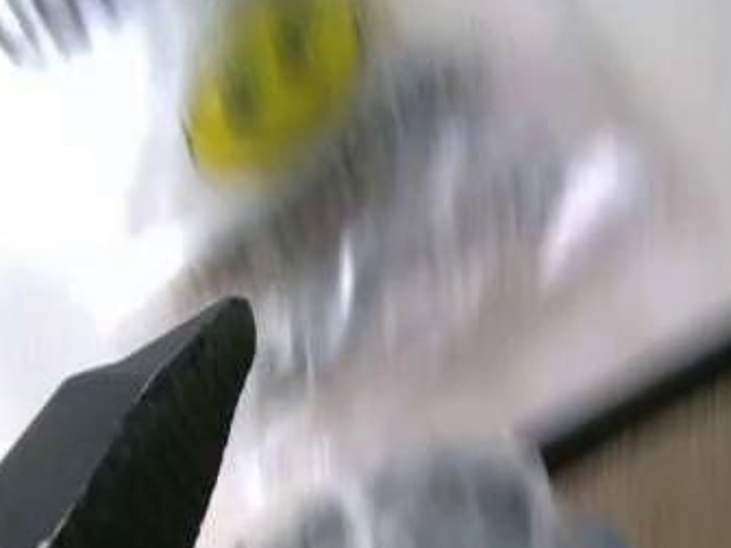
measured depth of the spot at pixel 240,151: 413 millimetres
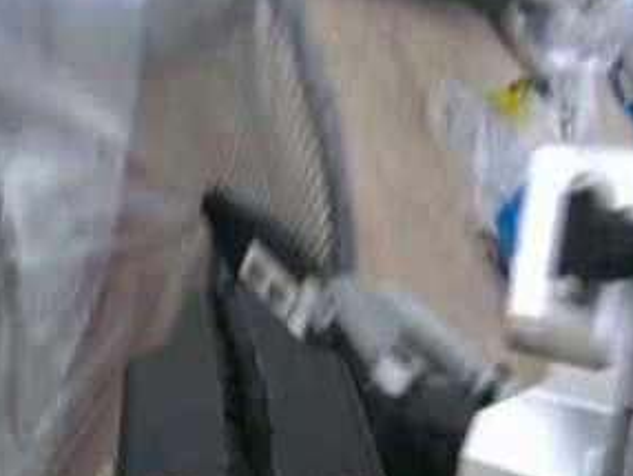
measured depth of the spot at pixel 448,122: 1143 millimetres
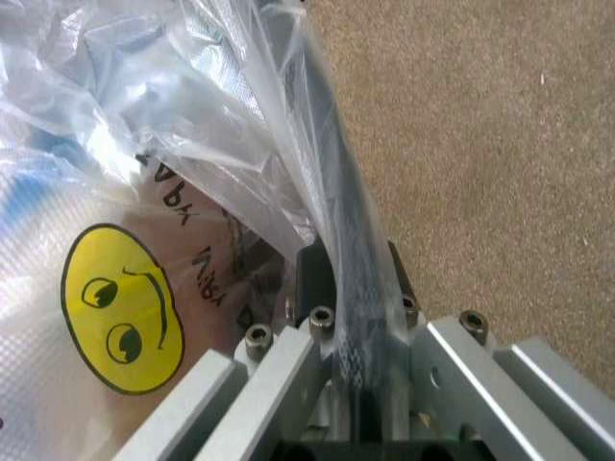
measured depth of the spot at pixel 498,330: 311 millimetres
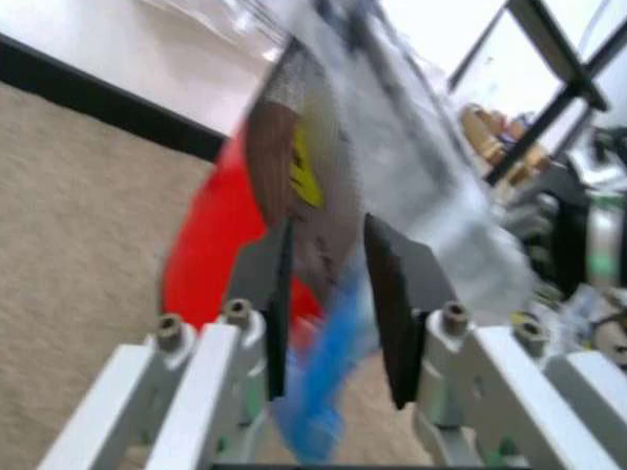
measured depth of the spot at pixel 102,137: 498 millimetres
